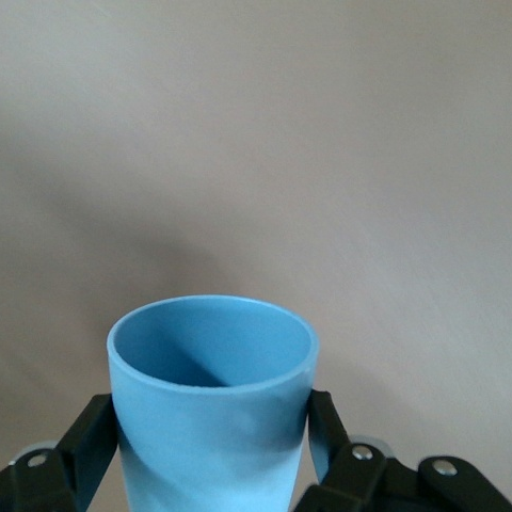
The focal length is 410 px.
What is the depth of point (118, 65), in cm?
30.8
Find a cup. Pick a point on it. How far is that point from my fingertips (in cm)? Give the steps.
Where the fingertips would meet: pixel (212, 407), depth ≈ 16.4 cm
Cup: pixel (211, 372), depth ≈ 20.0 cm
Forward = object depth - fingertip depth = 20.0 - 16.4 = 3.6 cm
Right of the fingertips ≈ -0.3 cm
Down from the fingertips ≈ -0.4 cm
Distance = sqrt(forward^2 + right^2 + down^2) = sqrt(3.6^2 + (-0.3)^2 + (-0.4)^2) = 3.6 cm
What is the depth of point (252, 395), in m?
0.13
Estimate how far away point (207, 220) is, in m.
0.30
